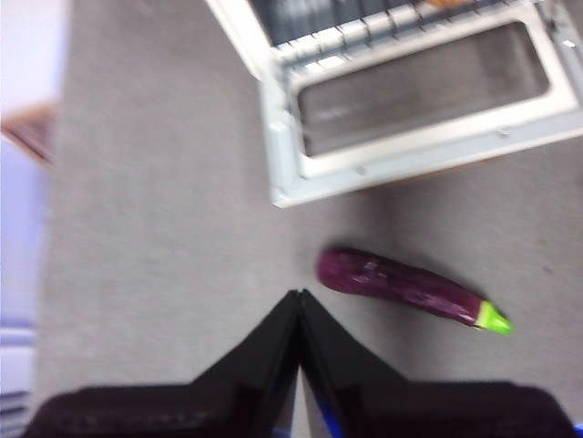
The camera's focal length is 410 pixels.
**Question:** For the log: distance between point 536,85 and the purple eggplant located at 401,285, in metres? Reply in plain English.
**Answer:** approx 0.244 m

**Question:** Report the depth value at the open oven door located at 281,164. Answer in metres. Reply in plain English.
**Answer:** I'd estimate 0.400 m.

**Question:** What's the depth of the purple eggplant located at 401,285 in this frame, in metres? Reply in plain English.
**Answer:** Close to 0.352 m.

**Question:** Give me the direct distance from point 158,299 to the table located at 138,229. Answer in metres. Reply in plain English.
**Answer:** I get 0.091 m.

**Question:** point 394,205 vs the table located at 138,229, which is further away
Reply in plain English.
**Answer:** The table located at 138,229, by depth.

